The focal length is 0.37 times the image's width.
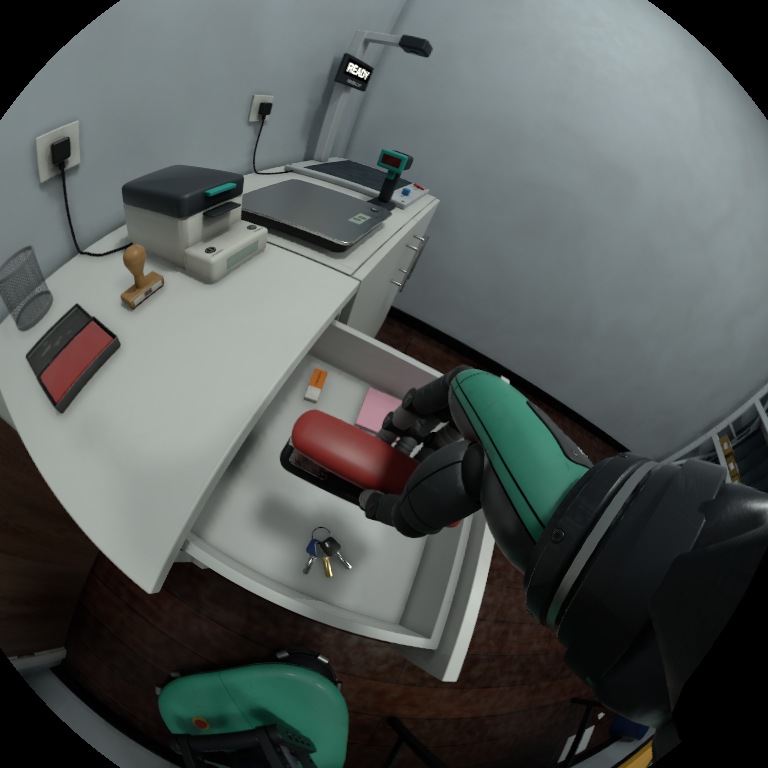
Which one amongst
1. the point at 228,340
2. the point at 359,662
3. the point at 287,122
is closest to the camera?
the point at 228,340

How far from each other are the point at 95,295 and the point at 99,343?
130 millimetres

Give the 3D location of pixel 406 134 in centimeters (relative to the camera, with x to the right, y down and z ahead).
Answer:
(9.9, -109.6, 88.7)

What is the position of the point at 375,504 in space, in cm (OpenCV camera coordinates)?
(-0.5, 6.7, 14.7)

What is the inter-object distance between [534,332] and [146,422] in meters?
1.64

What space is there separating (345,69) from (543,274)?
1.21 meters

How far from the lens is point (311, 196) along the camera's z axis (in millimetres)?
492

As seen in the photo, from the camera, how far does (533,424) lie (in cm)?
8.7

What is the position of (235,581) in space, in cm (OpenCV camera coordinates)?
(-13.9, 18.5, 19.1)

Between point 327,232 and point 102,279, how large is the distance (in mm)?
380

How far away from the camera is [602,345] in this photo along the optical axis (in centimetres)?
126.8

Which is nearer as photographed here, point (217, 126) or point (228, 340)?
point (228, 340)

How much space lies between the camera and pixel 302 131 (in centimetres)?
67.0

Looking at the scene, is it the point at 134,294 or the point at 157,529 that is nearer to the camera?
the point at 157,529

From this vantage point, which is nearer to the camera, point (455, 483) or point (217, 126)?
point (455, 483)

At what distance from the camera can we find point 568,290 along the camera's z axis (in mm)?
1155

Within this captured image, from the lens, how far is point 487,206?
103.0cm

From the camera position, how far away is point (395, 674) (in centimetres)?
61.6

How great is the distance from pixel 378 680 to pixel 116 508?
41.65 inches

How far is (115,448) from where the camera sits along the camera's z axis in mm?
167

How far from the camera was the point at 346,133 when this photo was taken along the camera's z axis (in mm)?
908

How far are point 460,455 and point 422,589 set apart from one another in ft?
1.01

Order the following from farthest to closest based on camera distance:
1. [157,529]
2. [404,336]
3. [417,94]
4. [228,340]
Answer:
[404,336] > [417,94] > [228,340] > [157,529]
